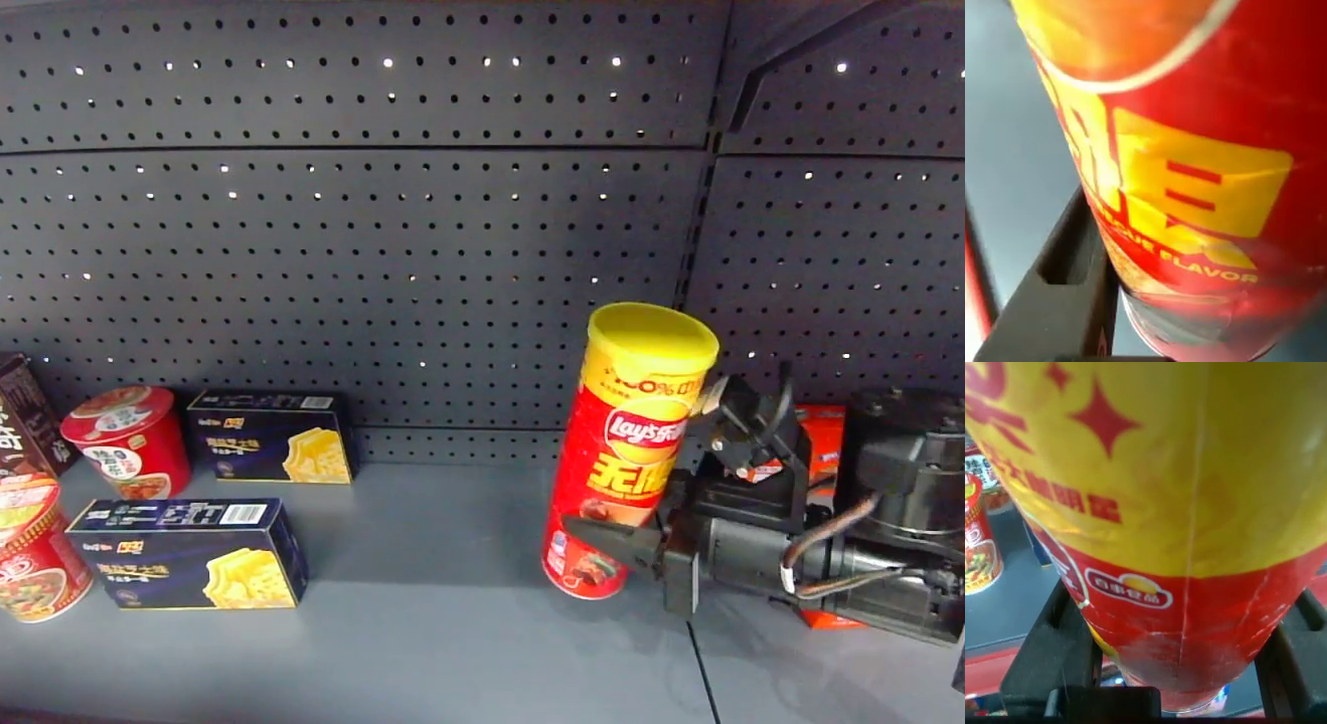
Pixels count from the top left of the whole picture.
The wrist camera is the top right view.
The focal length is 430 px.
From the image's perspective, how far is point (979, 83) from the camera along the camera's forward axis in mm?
393

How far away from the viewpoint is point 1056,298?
83 millimetres

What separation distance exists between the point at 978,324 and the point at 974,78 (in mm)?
230

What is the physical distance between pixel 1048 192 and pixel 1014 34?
0.207 metres

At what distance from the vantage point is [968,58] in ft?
1.374

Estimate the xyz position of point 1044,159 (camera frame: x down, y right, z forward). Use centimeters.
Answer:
(-1.7, -7.6, 33.1)

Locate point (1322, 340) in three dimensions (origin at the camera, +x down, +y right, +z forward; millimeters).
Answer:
(91, 101, 237)

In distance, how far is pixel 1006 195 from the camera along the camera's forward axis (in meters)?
0.314

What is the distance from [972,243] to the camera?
0.966ft

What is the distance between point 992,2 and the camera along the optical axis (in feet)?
1.577

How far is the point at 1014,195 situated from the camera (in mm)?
314

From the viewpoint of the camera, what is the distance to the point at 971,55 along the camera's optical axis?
420 mm

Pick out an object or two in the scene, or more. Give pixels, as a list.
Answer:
- can (1301, 104)
